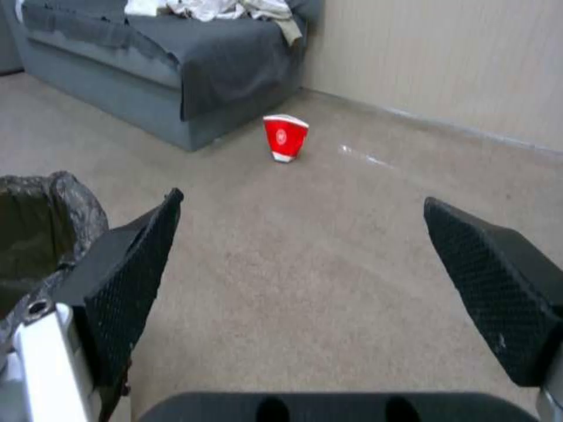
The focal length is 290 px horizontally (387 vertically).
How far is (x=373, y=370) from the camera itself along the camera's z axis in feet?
1.540

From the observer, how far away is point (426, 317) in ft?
1.778

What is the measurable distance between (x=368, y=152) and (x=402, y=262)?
0.446 meters

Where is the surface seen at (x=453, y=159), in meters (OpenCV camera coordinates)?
(0.595, -0.138, 0.988)

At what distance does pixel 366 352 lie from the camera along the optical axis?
491 millimetres

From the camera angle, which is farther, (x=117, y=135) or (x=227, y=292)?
(x=117, y=135)

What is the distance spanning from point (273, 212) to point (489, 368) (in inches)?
20.07

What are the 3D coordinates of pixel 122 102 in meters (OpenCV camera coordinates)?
(-0.625, -0.323, 1.113)

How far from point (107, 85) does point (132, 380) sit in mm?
1000

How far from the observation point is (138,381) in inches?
18.02

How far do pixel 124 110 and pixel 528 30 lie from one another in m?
1.476

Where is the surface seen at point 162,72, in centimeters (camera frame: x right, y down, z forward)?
(-36.5, -32.1, 86.8)

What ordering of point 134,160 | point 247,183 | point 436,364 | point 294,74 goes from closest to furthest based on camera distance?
1. point 436,364
2. point 247,183
3. point 134,160
4. point 294,74

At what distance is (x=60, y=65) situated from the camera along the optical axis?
1314 mm

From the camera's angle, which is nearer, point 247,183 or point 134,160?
point 247,183

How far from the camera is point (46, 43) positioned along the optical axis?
1.263 meters

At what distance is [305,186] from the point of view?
857 millimetres

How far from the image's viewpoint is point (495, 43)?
1008 mm

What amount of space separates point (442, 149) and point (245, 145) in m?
0.716

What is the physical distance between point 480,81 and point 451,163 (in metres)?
0.315

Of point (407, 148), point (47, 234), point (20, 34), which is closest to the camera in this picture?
point (47, 234)

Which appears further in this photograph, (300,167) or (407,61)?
(407,61)

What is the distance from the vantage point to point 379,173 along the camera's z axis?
912 mm
